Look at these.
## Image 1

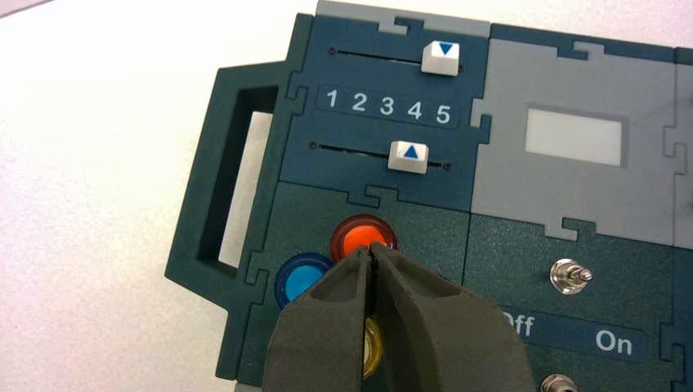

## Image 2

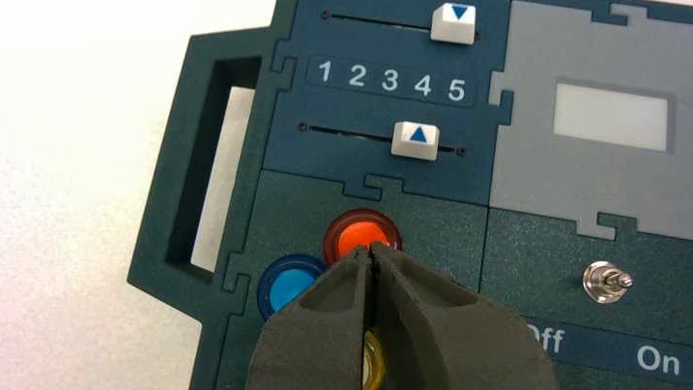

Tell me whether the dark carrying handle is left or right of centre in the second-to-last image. Left.
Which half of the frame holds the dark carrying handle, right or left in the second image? Left.
